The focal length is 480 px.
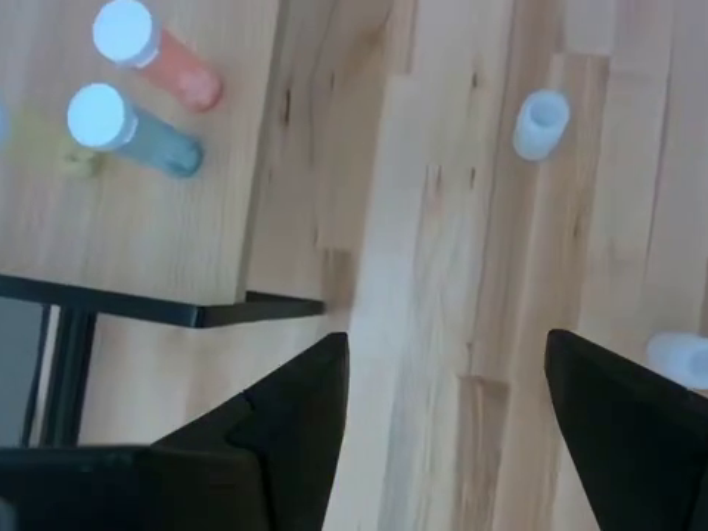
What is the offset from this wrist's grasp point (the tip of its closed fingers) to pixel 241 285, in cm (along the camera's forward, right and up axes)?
(15.2, -8.0, 1.0)

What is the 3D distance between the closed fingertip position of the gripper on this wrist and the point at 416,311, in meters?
0.273

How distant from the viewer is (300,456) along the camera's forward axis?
0.073 m

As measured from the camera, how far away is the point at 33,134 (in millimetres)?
239

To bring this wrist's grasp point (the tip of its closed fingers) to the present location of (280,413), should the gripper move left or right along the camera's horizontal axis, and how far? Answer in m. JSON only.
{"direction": "left", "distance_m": 0.032}

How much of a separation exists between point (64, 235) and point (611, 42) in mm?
402

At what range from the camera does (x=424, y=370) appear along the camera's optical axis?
0.374 m

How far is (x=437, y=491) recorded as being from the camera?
0.367m

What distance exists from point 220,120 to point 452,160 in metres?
0.190

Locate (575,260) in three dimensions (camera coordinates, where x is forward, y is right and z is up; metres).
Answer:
(0.352, 0.171, 0.004)

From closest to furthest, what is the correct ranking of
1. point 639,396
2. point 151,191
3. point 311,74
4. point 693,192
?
point 639,396, point 151,191, point 693,192, point 311,74

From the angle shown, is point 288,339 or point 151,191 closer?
point 151,191

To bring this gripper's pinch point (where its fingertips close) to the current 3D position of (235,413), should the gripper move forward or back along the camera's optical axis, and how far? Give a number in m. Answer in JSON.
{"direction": "back", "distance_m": 0.038}

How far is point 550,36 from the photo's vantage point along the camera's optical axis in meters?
0.367

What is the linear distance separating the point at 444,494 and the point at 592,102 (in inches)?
12.92

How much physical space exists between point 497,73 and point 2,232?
0.352 meters

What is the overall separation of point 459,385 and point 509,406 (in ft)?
0.136

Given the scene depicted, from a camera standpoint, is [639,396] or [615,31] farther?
[615,31]

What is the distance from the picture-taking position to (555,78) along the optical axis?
1.195 ft

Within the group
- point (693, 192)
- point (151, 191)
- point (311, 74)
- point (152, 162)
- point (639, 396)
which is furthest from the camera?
point (311, 74)

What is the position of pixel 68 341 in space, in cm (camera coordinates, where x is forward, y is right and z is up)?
(43.5, -24.4, -6.6)

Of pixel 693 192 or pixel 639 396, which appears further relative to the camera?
pixel 693 192

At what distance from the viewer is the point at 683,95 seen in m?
0.341

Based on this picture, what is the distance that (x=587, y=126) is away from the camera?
0.356 meters

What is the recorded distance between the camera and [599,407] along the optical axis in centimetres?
7.8

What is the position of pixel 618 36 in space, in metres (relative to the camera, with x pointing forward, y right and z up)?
(0.355, 0.208, 0.180)

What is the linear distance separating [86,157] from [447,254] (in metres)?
0.246
